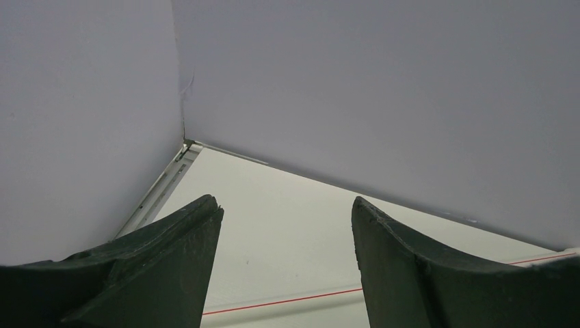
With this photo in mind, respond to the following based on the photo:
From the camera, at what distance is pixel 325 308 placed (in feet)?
1.629

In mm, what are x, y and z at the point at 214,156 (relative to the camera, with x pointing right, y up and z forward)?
(-190, 27, 707)

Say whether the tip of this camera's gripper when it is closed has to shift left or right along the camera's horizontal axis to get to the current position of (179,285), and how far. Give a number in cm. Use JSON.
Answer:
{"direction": "left", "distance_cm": 3.4}

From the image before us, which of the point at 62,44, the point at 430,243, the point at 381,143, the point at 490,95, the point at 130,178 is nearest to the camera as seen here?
the point at 430,243

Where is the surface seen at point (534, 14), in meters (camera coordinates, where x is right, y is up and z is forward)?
(0.335, 0.213, 0.409)

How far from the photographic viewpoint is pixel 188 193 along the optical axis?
619 millimetres

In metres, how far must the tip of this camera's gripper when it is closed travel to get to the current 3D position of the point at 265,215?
0.473

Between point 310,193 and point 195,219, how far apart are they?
1.862ft

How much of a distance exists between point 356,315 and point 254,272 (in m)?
0.189

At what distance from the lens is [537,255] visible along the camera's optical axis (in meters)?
0.658

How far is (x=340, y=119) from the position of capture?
1.964 feet

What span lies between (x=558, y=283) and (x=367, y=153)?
0.620 metres

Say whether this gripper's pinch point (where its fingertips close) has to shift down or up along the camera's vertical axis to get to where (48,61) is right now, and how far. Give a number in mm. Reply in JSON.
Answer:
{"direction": "up", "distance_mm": 133}

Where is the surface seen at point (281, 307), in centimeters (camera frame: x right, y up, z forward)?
(-2.0, -22.4, 47.2)

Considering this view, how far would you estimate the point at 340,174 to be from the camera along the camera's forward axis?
698mm

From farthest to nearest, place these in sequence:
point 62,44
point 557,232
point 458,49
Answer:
point 557,232, point 458,49, point 62,44

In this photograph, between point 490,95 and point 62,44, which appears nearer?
point 62,44

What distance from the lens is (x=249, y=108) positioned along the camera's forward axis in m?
0.635

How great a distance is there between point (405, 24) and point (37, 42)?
1.546ft

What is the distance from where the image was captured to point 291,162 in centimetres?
71.2

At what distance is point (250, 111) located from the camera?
0.640 metres

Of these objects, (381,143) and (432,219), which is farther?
(432,219)

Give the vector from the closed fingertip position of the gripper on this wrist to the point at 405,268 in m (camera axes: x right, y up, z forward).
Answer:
(0.032, -0.009, -0.077)

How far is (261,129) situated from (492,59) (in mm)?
444

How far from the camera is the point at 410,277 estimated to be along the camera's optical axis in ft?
0.227

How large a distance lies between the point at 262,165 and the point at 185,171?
0.581ft

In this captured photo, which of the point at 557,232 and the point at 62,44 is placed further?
the point at 557,232
